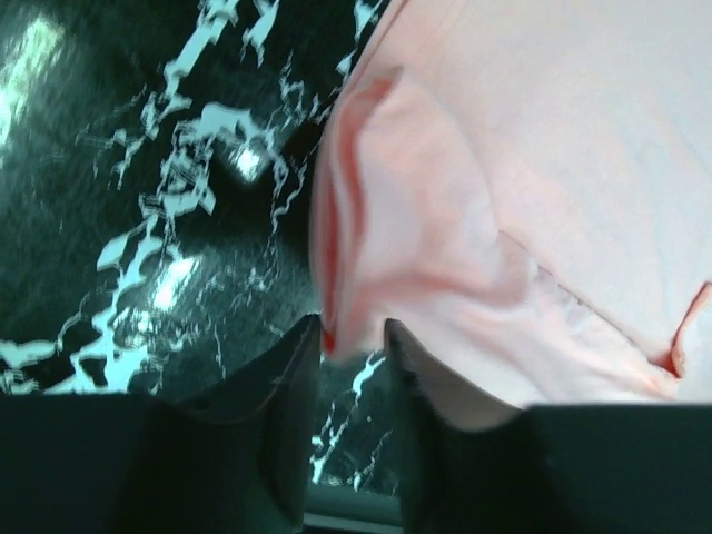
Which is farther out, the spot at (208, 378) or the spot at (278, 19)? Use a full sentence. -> Comparing the spot at (208, 378) with the spot at (278, 19), the object at greater depth is the spot at (208, 378).
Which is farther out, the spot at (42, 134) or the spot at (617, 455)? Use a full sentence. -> Comparing the spot at (42, 134) with the spot at (617, 455), the object at greater depth is the spot at (42, 134).
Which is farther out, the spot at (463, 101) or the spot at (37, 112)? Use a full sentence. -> Comparing the spot at (463, 101) with the spot at (37, 112), the object at greater depth is the spot at (463, 101).
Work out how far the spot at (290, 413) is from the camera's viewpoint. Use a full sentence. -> Looking through the camera, the spot at (290, 413) is about 0.084 meters away.
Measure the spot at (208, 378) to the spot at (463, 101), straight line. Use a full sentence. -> The spot at (208, 378) and the spot at (463, 101) sit about 0.183 meters from each other.
